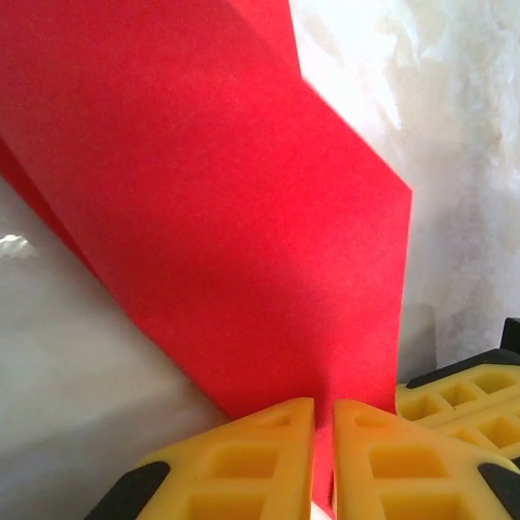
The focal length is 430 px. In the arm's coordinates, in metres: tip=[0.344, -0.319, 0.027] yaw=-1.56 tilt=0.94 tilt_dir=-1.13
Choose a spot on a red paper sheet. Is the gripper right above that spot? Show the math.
Red paper sheet: at (163, 134)
Where the gripper would land: (287, 404)
Error right in the image ~ -0.033 m
Error up in the image ~ 0.056 m
Image right, in the arm's axes = (cos(yaw), sin(yaw)) = (cos(-1.56), sin(-1.56)) = (0.011, -1.000)
Image up, in the arm's axes = (-sin(yaw), cos(yaw)) = (1.000, 0.011)
Move = error right * image right + error up * image up = -0.033 * (0.011, -1.000) + 0.056 * (1.000, 0.011) = (0.056, 0.034) m
New position = tip + move = (0.344, -0.319) + (0.056, 0.034) = (0.400, -0.285) m
Distance to move = sqrt(0.056**2 + 0.034**2) = 0.066 m
Lined up (within 0.02 m)? 0.066 >= 0.02, so no
